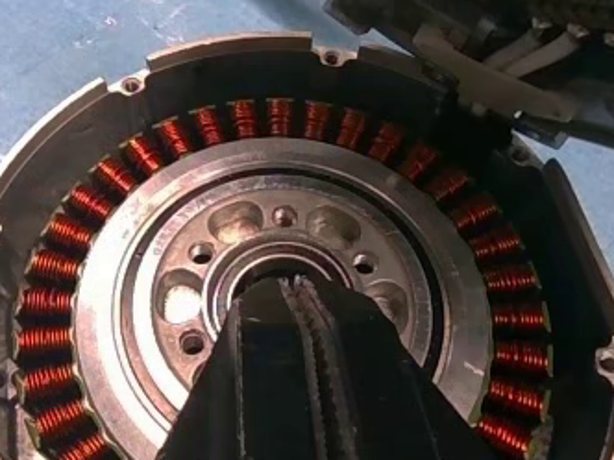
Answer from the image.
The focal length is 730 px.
Question: How far back from the lens is the spot at (603, 207)? (in inches)
Answer: 6.1 in

Question: Can you tell how far the spot at (381, 298) is from the camera? (in inches)
Answer: 4.5 in

Question: please estimate depth for the spot at (494, 37)
(in inches)
Answer: 4.1 in

Question: Find the depth of the spot at (348, 283). (in inches)
Answer: 4.4 in

